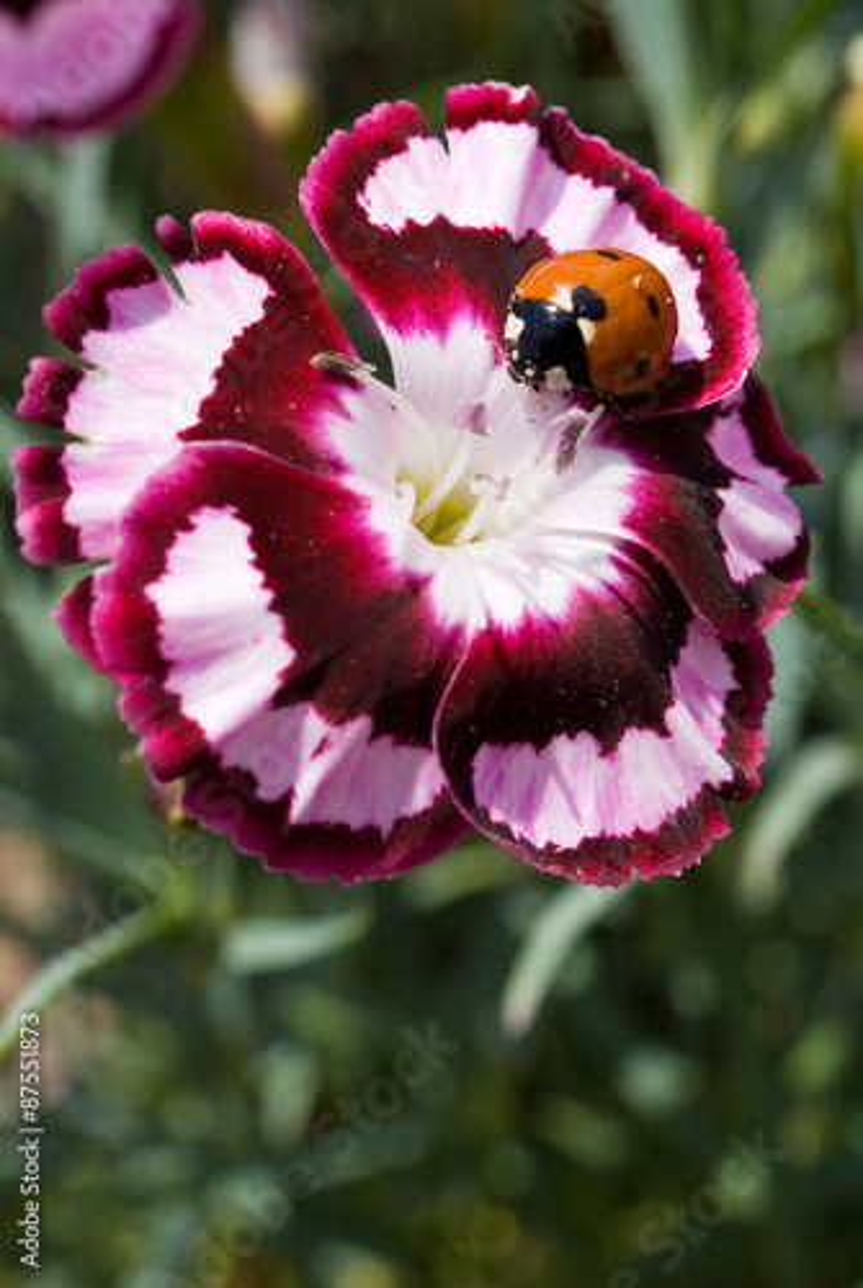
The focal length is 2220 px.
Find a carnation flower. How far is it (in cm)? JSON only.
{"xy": [426, 519], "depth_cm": 9.1}
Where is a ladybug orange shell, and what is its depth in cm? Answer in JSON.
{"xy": [591, 323], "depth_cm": 8.3}
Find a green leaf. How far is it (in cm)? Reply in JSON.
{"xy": [289, 941], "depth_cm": 10.9}
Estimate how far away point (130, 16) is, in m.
0.127
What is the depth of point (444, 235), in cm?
9.0
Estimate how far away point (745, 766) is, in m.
0.086
